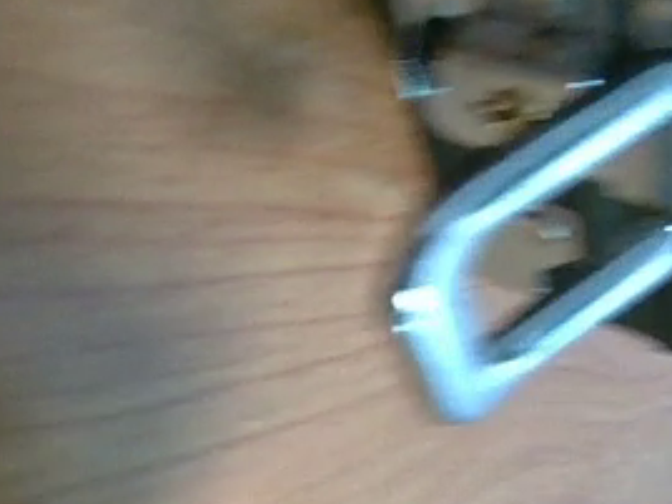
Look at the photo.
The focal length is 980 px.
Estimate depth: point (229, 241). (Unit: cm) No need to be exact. 10 cm
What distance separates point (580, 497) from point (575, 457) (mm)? 20 mm
